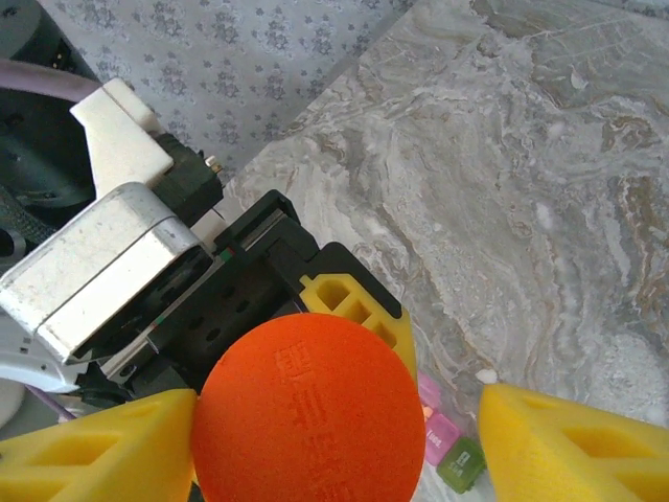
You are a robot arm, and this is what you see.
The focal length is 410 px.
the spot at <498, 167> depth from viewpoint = 478 millimeters
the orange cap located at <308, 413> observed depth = 84 millimeters
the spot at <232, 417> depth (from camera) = 83 millimeters
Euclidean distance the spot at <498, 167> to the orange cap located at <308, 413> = 460 millimeters
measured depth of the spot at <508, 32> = 558 millimeters
